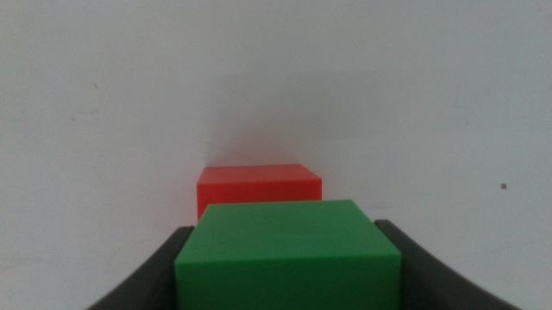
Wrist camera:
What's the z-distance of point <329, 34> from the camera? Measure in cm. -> 19.7
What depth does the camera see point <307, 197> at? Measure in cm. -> 17.3
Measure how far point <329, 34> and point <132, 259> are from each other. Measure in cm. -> 15.0
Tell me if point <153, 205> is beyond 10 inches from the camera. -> nope
